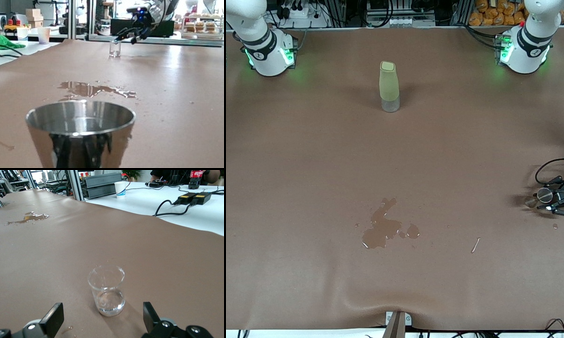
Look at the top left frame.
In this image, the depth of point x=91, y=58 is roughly 1141 mm.
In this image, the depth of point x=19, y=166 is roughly 317 mm.
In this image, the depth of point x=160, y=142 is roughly 405 mm.
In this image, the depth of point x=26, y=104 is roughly 536 mm.
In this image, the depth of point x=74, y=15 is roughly 1793 mm.
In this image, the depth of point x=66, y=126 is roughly 144 mm.
